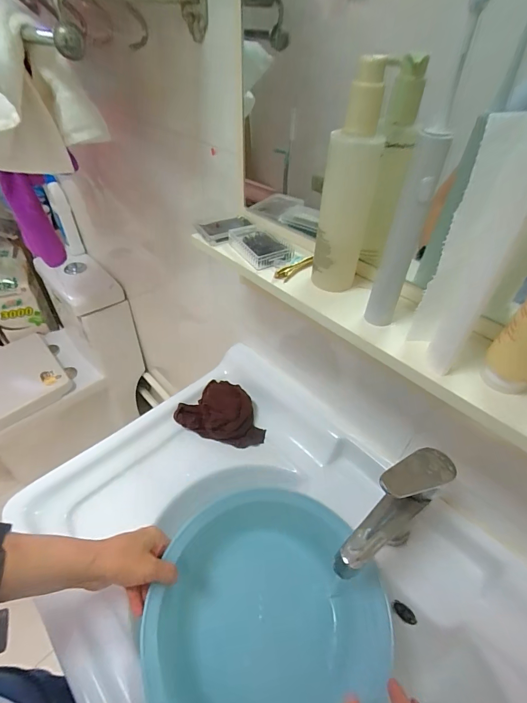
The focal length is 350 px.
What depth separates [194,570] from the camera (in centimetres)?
47.4

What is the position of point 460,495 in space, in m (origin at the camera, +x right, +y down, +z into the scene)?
(0.267, 0.195, 0.480)

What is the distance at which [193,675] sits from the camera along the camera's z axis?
0.41 meters

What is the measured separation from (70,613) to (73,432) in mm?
1015

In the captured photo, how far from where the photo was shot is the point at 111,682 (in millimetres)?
381

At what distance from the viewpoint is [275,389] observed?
26.03 inches

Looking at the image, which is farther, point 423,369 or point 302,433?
point 302,433

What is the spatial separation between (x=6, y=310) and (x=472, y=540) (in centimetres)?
187.2

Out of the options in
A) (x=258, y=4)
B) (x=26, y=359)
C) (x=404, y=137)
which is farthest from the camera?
(x=26, y=359)

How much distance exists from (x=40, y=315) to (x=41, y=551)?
154.9 cm

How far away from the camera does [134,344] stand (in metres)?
1.28

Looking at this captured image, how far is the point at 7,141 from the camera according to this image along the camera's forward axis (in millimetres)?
474

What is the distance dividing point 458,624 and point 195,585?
13.34 inches

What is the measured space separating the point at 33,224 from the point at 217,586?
796mm

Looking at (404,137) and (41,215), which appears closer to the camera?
(404,137)

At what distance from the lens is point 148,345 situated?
135.6cm

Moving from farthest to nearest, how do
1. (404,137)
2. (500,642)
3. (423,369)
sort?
(500,642), (404,137), (423,369)

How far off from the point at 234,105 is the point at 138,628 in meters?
0.77

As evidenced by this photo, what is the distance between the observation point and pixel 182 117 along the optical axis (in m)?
0.63

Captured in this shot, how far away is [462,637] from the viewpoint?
442 mm

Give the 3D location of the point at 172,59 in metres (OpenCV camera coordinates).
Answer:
(-0.131, -0.422, 0.511)

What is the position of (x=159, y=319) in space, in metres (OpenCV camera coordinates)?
(-0.400, -0.123, 1.362)

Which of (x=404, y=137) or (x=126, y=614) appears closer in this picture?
(x=404, y=137)
